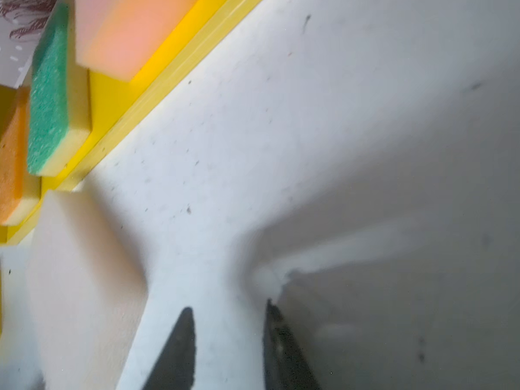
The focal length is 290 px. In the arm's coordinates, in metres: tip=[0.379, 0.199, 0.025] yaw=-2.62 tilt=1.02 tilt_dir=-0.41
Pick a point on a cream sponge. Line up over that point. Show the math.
Cream sponge: pixel (81, 281)
Spot straight below the gripper: (253, 314)
Offset right in the image ≈ -0.095 m
Offset up in the image ≈ 0.006 m
Image right, in the arm's axes = (cos(yaw), sin(yaw)) = (cos(-2.62), sin(-2.62)) = (-0.867, -0.498)
Image up, in the arm's axes = (-sin(yaw), cos(yaw)) = (0.498, -0.867)
Move = offset right × image right + offset up × image up = -0.095 × (-0.867, -0.498) + 0.006 × (0.498, -0.867) = (0.085, 0.042) m
New position = tip + move = (0.379, 0.199) + (0.085, 0.042) = (0.464, 0.241) m
Length of the move = √(0.085² + 0.042²) = 0.095 m
Already lined up (within 0.02 m)? 0.095 ≥ 0.02, so no
